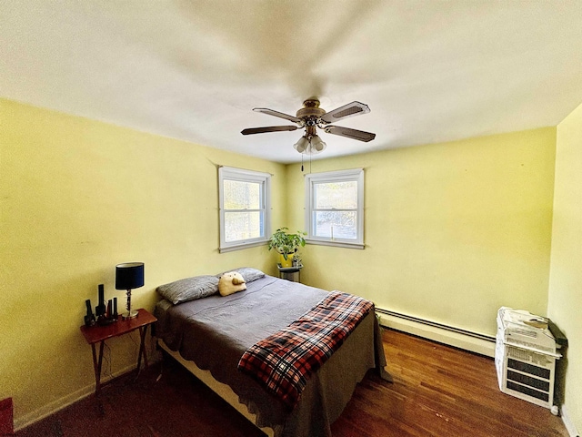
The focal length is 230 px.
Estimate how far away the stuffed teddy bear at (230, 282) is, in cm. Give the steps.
Opposite edges: (217, 288), (244, 279)
Actual size: about 33.4 cm
Size in pixels = sqrt((244 - 217)^2 + (288 - 279)^2) = 28 px
Distance = focal length * actual size / size in pixels = 230 * 33.4 / 28 = 274.4 cm
